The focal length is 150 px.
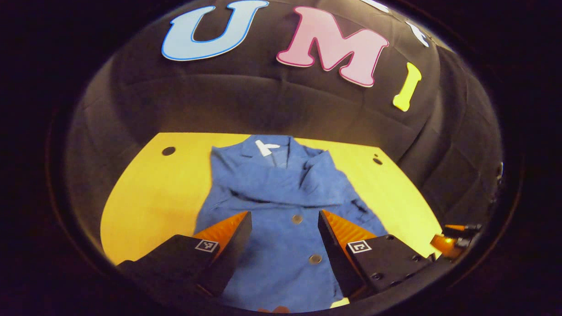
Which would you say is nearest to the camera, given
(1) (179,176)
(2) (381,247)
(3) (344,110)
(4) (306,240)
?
(2) (381,247)

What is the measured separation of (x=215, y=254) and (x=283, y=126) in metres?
0.497

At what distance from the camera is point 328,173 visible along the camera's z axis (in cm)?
38.4

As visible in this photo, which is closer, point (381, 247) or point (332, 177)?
point (381, 247)

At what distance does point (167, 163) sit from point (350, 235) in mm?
501

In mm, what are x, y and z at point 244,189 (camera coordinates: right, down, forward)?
(-79, 76, 299)

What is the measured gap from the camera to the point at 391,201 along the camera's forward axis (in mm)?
346

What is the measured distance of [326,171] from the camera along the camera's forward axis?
388 mm

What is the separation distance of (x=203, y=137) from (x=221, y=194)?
0.308m

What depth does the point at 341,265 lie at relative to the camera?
0.061m

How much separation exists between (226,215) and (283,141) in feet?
1.183

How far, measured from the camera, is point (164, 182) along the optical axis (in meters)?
0.301

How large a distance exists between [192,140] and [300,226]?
486 millimetres

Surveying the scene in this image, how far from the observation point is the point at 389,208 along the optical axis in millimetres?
323

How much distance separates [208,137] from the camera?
495mm

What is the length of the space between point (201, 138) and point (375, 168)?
67.9 cm

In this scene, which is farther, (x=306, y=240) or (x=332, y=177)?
(x=332, y=177)

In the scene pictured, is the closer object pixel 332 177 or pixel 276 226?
pixel 276 226

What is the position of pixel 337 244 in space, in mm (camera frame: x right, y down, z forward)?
(37, 65, 75)

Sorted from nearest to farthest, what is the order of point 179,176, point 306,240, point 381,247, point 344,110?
point 381,247
point 306,240
point 179,176
point 344,110

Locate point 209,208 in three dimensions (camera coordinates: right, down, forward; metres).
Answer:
(-0.151, 0.119, 0.262)

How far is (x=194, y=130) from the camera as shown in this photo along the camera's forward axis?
1.587ft

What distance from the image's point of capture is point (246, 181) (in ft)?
1.064
